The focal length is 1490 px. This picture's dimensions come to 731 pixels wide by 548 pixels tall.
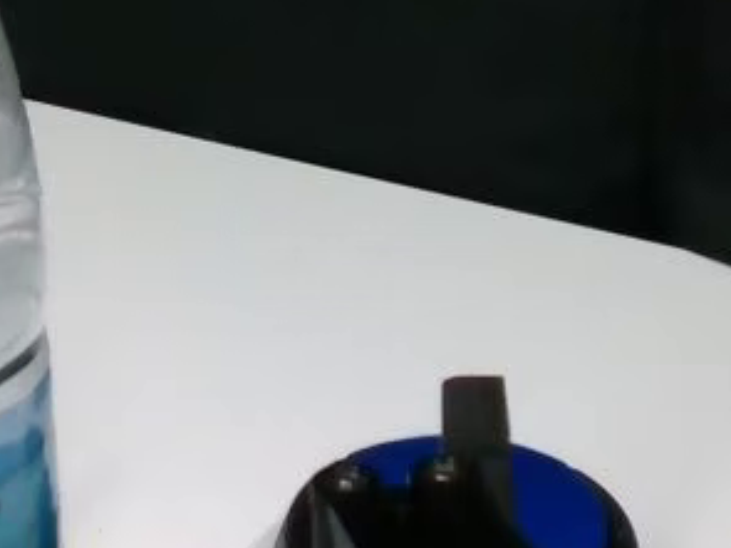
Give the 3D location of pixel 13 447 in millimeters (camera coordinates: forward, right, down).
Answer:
(206, -47, 23)

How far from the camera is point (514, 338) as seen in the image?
48.8 cm

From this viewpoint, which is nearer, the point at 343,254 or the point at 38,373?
the point at 38,373

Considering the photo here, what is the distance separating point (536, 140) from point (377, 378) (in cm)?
15.2

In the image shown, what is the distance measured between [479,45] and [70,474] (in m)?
0.238

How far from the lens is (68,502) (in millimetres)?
399

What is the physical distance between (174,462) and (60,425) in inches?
1.51

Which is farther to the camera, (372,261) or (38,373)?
(372,261)

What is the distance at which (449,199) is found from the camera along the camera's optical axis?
0.590 m

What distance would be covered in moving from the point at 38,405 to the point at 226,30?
0.401 m

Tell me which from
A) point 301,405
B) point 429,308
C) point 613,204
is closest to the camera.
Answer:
point 301,405

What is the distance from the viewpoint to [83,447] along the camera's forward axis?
421 millimetres

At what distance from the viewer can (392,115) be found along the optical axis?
23.16 inches

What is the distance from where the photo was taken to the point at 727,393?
1.511ft

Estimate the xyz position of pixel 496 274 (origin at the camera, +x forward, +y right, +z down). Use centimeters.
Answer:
(53.1, 4.7, 0.0)

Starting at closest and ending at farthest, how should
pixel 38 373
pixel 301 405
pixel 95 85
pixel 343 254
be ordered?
1. pixel 38 373
2. pixel 301 405
3. pixel 343 254
4. pixel 95 85

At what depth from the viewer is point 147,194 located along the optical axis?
0.583 m

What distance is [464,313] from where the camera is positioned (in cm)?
50.2

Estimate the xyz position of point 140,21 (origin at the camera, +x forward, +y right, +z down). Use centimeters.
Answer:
(61.1, -9.2, -10.3)

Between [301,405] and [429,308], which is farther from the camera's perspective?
[429,308]

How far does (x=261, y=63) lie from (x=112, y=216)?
0.089 meters

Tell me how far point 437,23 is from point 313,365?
0.160m

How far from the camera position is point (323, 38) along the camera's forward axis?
0.581 metres
